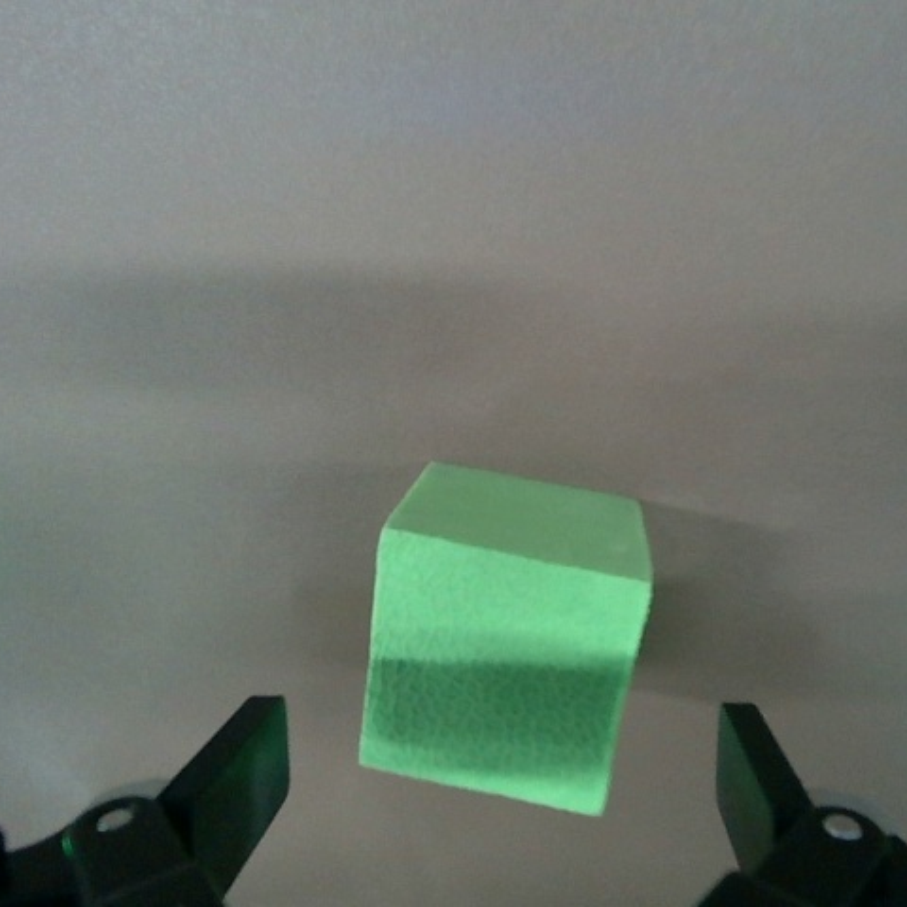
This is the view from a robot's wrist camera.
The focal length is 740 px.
Going by the picture from the wrist, should the gripper shift up or shift down to point at the green block @ <507, 639>?
Up, toward the green block @ <507, 639>.
